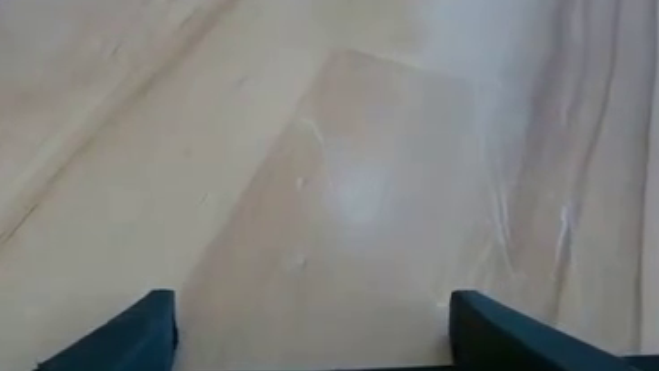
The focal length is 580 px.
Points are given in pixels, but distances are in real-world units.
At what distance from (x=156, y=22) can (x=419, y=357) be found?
0.390 feet

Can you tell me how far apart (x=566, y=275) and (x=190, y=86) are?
0.100 meters

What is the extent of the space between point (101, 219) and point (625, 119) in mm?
132

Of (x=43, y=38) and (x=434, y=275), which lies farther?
(x=43, y=38)

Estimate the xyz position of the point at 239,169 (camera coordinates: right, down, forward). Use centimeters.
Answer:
(-2.1, -0.4, 13.2)

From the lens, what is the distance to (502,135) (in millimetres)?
147

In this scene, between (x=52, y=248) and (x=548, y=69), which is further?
(x=548, y=69)

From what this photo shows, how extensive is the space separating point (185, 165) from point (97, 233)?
0.084 feet

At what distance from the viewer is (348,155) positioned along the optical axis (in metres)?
0.138

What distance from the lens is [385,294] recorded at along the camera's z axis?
11.5cm

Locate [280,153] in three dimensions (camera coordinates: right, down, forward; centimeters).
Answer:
(-1.2, -0.8, 13.7)

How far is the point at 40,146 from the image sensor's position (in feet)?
0.434

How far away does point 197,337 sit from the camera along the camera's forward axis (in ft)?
0.344

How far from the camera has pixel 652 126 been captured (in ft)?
0.502

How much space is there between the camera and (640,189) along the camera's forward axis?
13.9cm

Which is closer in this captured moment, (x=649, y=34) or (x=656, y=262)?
(x=656, y=262)

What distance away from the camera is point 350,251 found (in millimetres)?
120

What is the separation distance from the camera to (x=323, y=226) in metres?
0.124

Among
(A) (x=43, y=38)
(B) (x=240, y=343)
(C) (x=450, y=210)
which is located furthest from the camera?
(A) (x=43, y=38)

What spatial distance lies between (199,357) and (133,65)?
0.283 feet

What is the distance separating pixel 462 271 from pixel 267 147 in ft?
0.174

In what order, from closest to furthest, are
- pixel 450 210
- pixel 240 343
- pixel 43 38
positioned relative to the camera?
pixel 240 343, pixel 450 210, pixel 43 38

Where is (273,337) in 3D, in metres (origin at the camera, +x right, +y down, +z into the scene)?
(-0.011, 0.029, 0.106)
